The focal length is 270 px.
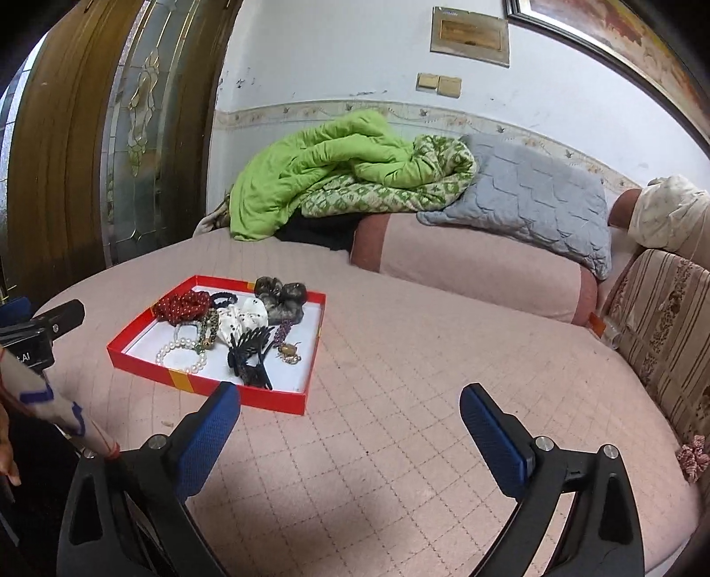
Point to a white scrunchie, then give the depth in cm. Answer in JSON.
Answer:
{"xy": [242, 322], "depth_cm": 32.3}

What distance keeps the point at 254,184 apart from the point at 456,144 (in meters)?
0.643

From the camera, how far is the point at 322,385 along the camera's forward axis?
1.028ft

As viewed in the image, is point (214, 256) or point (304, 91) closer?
point (214, 256)

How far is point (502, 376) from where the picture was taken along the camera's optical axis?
1.213 ft

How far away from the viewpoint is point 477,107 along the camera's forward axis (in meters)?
0.727

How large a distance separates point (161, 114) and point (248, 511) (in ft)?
4.340

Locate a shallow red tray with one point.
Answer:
(133,355)

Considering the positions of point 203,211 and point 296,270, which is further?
point 203,211

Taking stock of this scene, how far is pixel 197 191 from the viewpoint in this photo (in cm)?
109.3

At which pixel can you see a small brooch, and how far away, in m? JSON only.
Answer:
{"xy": [289, 352], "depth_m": 0.340}

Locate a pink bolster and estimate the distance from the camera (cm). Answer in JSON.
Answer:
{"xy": [479, 266], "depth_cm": 67.7}

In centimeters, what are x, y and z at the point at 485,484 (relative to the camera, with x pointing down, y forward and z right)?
(17.0, 19.7, 13.0)

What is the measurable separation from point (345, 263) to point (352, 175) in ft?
0.964

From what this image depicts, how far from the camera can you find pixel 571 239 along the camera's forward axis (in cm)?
59.1

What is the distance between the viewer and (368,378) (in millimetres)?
338

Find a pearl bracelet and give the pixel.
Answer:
(182, 355)

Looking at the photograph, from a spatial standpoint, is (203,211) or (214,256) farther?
(203,211)

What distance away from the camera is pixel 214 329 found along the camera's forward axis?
30.6cm

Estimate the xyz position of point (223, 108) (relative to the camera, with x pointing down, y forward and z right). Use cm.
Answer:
(-97.9, 97.7, -62.6)

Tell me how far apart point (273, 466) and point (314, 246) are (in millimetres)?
695

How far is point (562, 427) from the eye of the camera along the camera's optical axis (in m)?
0.262

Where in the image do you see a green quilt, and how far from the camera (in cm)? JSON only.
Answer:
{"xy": [329, 178], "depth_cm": 82.3}
